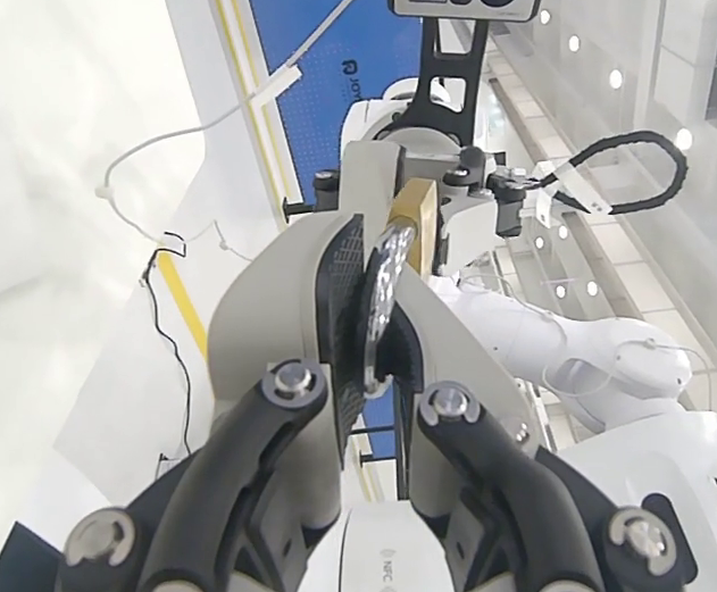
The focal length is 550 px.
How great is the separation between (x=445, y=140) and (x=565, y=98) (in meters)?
7.54

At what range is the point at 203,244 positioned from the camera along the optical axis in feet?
7.73

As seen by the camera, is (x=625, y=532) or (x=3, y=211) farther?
(x=3, y=211)

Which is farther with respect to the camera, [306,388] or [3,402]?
[3,402]

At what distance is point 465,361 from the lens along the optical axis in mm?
103

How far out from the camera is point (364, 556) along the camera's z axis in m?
0.48

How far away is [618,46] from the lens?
233.75 inches

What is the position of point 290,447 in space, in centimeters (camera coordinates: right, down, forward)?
(-1.1, 2.4, 8.9)

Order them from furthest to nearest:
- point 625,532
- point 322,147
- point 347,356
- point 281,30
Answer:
point 322,147 → point 281,30 → point 347,356 → point 625,532

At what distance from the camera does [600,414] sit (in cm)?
59.1

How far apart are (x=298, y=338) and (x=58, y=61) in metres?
0.40

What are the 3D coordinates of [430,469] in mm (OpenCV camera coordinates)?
(12, 29, 92)

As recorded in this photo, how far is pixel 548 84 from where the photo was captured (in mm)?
7066

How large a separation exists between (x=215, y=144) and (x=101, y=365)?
139.1 cm

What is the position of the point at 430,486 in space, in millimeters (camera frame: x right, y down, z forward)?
(12, 33, 94)

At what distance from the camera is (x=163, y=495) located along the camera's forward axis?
0.09 meters

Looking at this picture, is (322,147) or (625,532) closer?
(625,532)

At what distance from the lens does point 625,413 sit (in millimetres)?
573

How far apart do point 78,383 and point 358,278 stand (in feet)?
1.14

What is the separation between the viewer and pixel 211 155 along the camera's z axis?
2.54 m

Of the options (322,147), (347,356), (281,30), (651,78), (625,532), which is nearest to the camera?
(625,532)

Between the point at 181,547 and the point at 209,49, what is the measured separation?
9.906 feet

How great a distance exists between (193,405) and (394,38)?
214.5cm
